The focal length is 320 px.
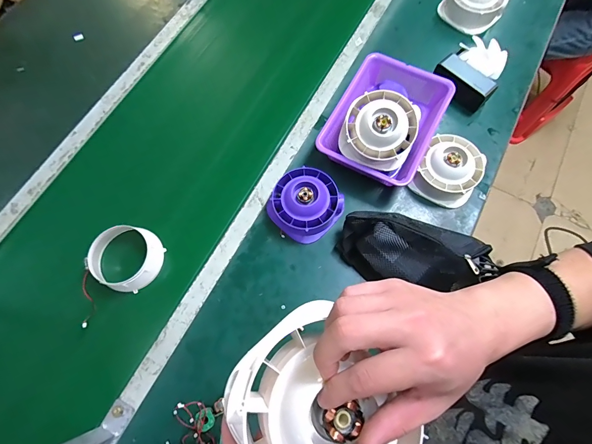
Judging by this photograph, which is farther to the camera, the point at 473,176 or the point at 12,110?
the point at 12,110

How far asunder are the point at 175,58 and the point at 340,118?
46.5cm

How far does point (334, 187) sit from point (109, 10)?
74.7 cm

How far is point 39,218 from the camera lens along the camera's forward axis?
661 millimetres

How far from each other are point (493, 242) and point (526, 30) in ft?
2.834

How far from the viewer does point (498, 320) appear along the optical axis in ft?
0.750

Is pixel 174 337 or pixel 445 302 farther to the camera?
pixel 174 337

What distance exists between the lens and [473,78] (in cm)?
67.5

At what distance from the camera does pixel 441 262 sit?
0.547 metres

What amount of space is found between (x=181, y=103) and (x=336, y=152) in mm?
439

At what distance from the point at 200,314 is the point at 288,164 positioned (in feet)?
1.156

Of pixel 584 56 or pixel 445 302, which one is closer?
pixel 445 302

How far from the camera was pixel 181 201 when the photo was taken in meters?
0.819

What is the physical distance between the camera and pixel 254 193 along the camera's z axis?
671mm

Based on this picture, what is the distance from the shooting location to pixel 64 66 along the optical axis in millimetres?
771

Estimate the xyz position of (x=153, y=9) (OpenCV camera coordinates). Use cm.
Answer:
(-37.3, -55.6, 82.8)

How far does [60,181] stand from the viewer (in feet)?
2.270

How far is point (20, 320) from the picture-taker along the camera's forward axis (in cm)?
58.7

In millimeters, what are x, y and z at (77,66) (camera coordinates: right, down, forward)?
(-532, -377, 770)

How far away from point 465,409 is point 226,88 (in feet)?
2.664

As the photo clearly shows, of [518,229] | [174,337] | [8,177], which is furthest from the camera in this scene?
[518,229]

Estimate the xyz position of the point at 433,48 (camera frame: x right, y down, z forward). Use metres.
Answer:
(0.323, -0.409, 0.746)

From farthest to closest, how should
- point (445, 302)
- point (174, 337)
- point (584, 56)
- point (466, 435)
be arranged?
point (584, 56), point (174, 337), point (466, 435), point (445, 302)
